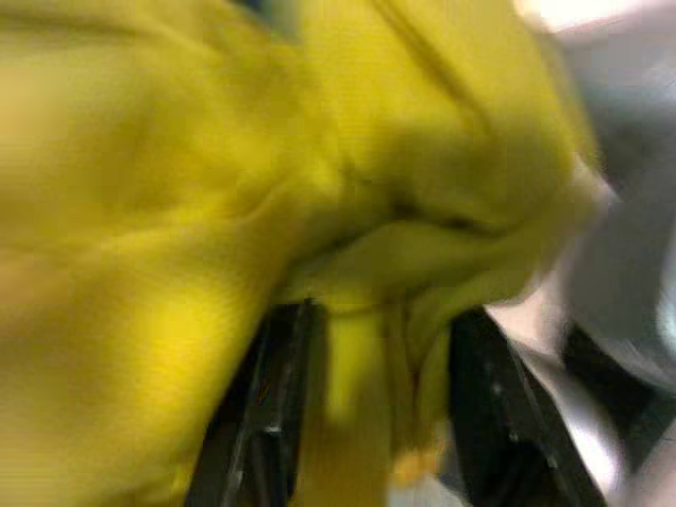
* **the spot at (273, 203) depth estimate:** 8.0 cm
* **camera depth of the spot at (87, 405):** 6.4 cm
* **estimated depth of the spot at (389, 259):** 9.0 cm
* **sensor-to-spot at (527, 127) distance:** 7.9 cm
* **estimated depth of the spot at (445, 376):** 9.1 cm
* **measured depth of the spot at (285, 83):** 8.8 cm
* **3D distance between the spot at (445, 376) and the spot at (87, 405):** 6.6 cm
